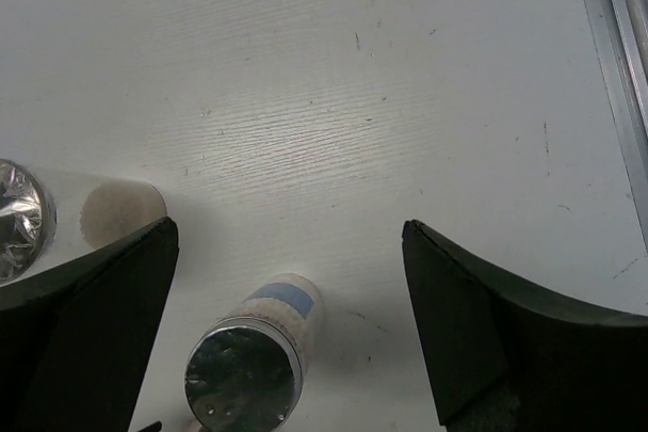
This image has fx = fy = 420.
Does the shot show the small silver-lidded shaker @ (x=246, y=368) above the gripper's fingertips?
No
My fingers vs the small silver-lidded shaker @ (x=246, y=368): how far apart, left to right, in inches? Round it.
Left: 1 in
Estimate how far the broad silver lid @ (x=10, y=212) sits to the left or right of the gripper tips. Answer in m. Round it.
Left: 0.15 m
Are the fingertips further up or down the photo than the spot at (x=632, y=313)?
Up
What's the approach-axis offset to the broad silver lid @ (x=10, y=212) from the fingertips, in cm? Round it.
4 cm
